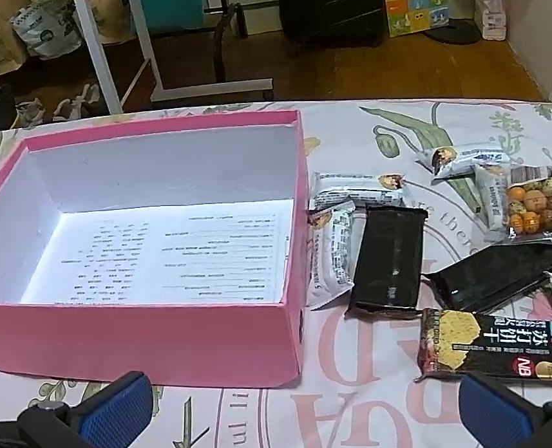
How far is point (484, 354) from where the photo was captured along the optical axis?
1.055 feet

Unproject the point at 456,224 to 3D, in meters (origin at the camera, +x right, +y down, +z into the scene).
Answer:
(0.172, -0.002, 0.438)

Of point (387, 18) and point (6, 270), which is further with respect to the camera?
point (387, 18)

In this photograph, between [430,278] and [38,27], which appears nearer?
[430,278]

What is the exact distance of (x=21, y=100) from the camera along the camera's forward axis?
5.411 feet

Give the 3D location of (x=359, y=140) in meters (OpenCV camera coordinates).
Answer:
(0.096, -0.098, 0.546)

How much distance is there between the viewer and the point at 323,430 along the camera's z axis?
31.8 cm

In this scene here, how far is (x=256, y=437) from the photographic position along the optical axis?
32.2cm

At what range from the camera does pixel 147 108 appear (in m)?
1.449

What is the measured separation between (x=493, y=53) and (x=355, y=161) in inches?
55.81

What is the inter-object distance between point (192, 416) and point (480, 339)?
226 millimetres

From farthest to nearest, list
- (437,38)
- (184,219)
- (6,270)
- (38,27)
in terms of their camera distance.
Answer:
1. (437,38)
2. (38,27)
3. (184,219)
4. (6,270)

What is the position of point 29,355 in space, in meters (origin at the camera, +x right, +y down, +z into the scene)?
(-0.202, 0.103, 0.345)

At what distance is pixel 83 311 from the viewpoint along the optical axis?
29.0 centimetres

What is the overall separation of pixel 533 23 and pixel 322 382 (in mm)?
1560

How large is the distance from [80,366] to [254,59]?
1.504 m

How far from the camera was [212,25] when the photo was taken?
154.5 cm

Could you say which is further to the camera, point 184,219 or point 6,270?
point 184,219

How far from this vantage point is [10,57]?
5.252 ft

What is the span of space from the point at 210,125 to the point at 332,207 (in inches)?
5.35

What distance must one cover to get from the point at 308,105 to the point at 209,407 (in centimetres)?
42.8

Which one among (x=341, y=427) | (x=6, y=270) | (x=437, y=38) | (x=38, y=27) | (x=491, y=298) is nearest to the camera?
(x=341, y=427)

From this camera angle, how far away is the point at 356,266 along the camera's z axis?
41.3 centimetres
